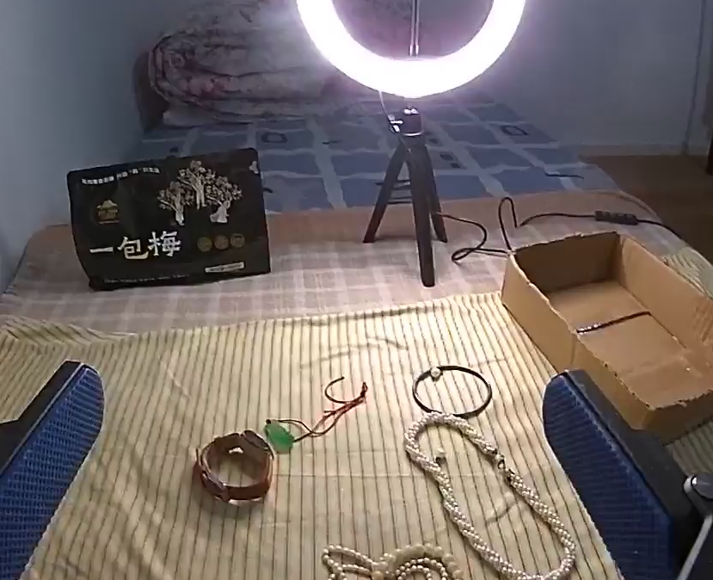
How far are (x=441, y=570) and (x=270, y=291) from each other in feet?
1.254

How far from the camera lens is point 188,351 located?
0.513 metres

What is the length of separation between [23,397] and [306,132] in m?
0.935

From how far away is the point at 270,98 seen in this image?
4.134ft

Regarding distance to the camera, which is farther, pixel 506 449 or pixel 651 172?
pixel 651 172

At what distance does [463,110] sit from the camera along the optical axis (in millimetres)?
1397

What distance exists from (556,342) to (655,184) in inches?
66.02

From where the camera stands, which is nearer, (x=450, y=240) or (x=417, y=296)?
(x=417, y=296)

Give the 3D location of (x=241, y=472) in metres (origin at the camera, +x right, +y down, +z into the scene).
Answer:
(-0.087, 0.145, 0.393)

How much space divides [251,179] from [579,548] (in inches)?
19.99

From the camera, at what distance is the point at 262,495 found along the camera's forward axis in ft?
1.217

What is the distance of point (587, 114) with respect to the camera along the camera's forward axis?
1.927 m

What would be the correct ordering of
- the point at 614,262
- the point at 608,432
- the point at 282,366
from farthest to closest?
the point at 614,262 → the point at 282,366 → the point at 608,432

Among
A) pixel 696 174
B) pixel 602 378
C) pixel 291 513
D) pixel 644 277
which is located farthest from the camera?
pixel 696 174

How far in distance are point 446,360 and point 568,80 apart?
1.755m

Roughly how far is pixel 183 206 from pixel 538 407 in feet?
1.449

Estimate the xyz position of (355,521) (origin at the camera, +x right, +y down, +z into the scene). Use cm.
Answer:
(0.2, 16.8, 35.8)

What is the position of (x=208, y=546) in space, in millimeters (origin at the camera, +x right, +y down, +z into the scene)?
(-99, 184, 333)

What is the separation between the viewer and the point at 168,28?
1128mm

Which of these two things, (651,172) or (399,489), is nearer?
(399,489)

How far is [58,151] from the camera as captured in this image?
0.762 meters

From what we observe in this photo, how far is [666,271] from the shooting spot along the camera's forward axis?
516mm

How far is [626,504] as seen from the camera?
0.253ft
